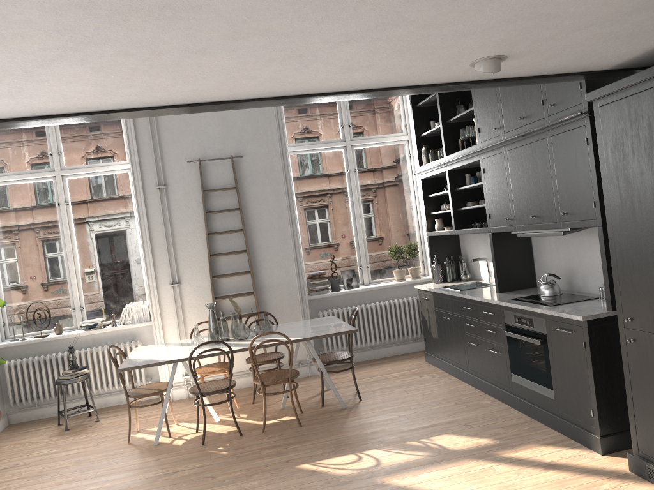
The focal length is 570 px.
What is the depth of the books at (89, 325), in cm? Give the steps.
Edges: (80, 325), (102, 325)
Actual span ≈ 26.6 cm
Span in the image = 102 - 80 = 22 px
Depth = focal length × actual span / span in the image = 570 × 26.6 / 22 = 689.2 cm
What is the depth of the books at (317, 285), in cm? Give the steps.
Edges: (308, 286), (329, 284)
Actual span ≈ 26.6 cm
Span in the image = √((329 - 308)² + (286 - 284)²) = 21 px
Depth = focal length × actual span / span in the image = 570 × 26.6 / 21 = 722.0 cm
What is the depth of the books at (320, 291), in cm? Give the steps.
Edges: (308, 292), (329, 290)
Actual span ≈ 26.8 cm
Span in the image = √((329 - 308)² + (292 - 290)²) = 21 px
Depth = focal length × actual span / span in the image = 570 × 26.8 / 21 = 727.4 cm
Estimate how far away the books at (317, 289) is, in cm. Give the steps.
Edges: (309, 290), (329, 288)
Actual span ≈ 26.2 cm
Span in the image = √((329 - 309)² + (290 - 288)²) = 20 px
Depth = focal length × actual span / span in the image = 570 × 26.2 / 20 = 746.7 cm
